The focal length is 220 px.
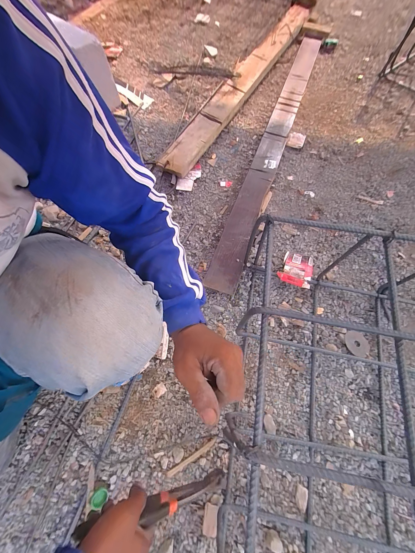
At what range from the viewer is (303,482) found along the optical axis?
452 mm

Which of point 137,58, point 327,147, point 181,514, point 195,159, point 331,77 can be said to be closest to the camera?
point 181,514

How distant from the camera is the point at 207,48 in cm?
94.8

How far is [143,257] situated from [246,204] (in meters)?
0.480

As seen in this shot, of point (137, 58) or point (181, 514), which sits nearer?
point (181, 514)

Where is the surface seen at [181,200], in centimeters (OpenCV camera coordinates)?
(-8.6, -24.9, 72.2)

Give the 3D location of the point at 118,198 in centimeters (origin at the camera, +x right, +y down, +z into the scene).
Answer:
(-10.8, -9.6, 26.9)

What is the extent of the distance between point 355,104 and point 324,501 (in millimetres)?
1409

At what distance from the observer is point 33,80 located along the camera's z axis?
0.490ft

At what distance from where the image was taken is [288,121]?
2.741ft

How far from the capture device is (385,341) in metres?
0.567

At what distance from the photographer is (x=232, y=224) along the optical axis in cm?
66.6

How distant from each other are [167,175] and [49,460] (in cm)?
80.5

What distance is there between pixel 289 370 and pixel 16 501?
636 millimetres

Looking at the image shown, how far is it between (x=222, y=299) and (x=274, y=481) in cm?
40.3

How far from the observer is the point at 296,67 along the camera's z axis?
100.7 centimetres

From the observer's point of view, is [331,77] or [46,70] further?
[331,77]

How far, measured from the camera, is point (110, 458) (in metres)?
0.472

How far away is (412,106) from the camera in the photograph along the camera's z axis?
3.214 feet

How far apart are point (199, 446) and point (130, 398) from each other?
0.185m

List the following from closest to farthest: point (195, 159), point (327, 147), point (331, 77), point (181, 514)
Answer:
point (181, 514) → point (195, 159) → point (327, 147) → point (331, 77)

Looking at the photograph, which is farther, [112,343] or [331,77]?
[331,77]

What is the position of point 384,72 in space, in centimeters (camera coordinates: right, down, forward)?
(86.3, -99.7, 107.4)
